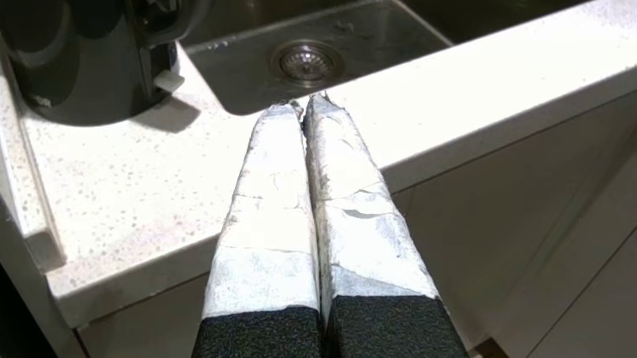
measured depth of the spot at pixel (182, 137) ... 437 mm
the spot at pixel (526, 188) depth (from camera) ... 684 mm
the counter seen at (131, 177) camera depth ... 403 mm
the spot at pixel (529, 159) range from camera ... 629 mm
